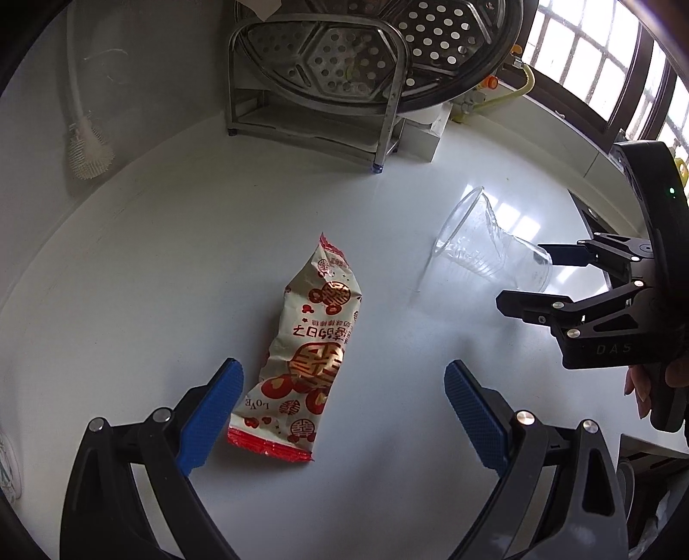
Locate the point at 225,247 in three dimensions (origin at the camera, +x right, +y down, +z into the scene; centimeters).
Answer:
(-9.1, -3.1, 18.5)

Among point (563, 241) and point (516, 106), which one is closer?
point (563, 241)

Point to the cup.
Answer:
[491, 250]

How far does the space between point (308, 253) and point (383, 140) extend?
149mm

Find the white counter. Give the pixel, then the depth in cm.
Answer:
[172,258], 17.3 cm

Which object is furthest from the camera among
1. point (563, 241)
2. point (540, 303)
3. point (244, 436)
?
point (563, 241)

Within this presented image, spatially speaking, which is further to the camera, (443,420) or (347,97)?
(347,97)

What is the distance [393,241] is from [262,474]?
0.19m

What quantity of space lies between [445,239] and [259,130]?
10.20 inches

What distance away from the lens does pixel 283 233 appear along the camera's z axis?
0.20 meters

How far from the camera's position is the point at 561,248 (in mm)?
165

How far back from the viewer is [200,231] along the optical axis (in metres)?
0.19

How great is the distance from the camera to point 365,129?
0.921 feet

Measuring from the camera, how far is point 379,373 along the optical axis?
0.487 ft

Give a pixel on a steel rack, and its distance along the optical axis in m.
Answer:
[391, 107], 0.210 m

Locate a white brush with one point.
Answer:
[86, 146]

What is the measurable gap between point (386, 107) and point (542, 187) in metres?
0.37

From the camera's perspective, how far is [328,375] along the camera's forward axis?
114 mm

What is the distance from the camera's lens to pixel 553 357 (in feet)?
0.55

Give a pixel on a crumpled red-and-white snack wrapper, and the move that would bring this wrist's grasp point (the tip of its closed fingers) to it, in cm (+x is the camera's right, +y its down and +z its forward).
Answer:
(310,349), offset (-1.6, -0.6, -0.7)

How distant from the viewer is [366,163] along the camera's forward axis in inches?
10.77

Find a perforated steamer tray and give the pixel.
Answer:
(387, 47)

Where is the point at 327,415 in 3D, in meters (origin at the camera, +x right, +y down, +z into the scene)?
(-0.009, 0.069, 0.131)
